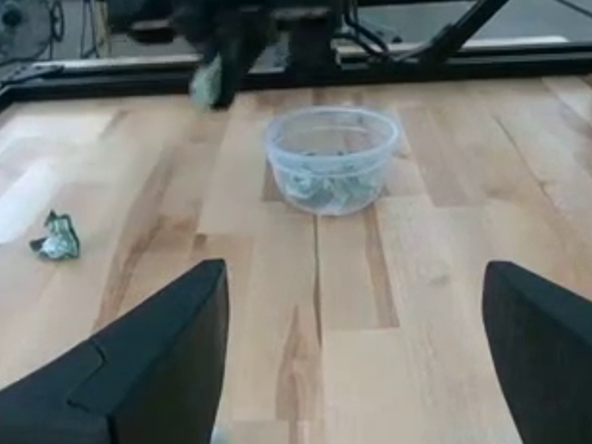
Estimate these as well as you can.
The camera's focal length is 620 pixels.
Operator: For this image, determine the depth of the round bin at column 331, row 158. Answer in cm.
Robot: Approx. 44.0 centimetres
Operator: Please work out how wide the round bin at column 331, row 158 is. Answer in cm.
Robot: Approx. 8.9 centimetres
